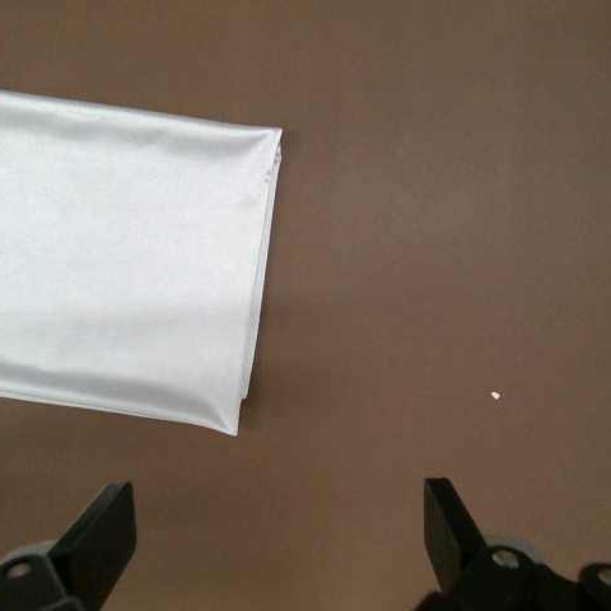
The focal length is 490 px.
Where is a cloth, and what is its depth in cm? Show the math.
Position in the image: (85, 241)
Edges: (52, 402), (94, 105)
Size in pixels = sqrt((94 - 52)**2 + (402 - 105)**2) = 300 px
Actual size ~ 34.6 cm
Distance = focal length * actual size / size in pixels = 490 * 34.6 / 300 = 56.5 cm
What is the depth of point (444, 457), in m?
0.58
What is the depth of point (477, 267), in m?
0.56
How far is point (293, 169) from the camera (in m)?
0.56
